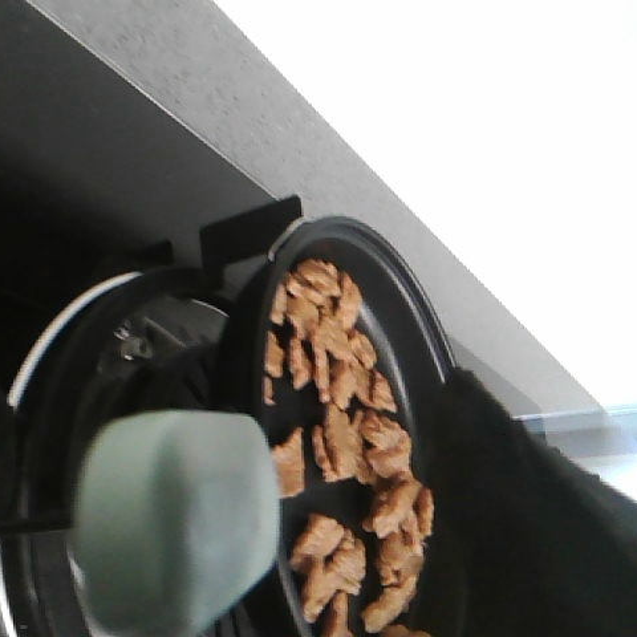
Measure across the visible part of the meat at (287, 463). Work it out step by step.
Real size ≈ 1.8 cm
Endpoints: (286, 440), (290, 497)
Size in the image = √((290 − 286)² + (497 − 440)²) = 57 px
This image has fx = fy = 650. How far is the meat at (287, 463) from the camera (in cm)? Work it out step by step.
Distance = focal length × real size / size in the image = 650 × 1.8 / 57 = 20.5 cm
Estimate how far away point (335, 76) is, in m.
0.429
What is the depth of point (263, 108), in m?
0.407
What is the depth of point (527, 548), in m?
0.077
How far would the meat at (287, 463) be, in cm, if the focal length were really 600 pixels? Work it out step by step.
Distance = focal length × real size / size in the image = 600 × 1.8 / 57 = 18.9 cm
